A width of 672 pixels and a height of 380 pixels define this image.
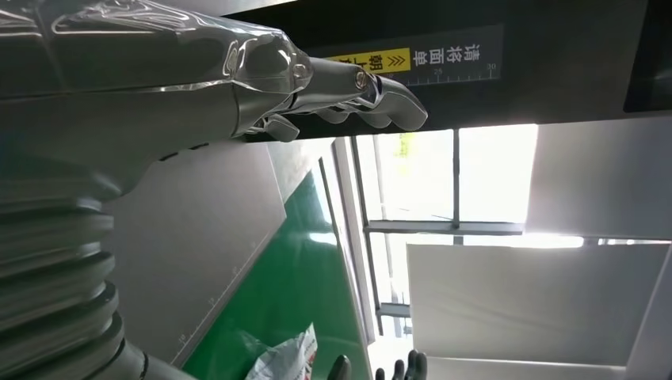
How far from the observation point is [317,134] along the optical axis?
456 millimetres

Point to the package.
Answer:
[285,356]
